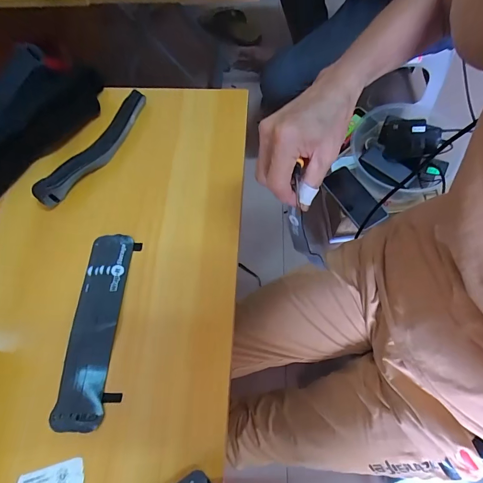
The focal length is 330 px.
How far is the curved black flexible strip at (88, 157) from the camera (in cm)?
42.1
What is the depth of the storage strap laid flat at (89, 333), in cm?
35.0
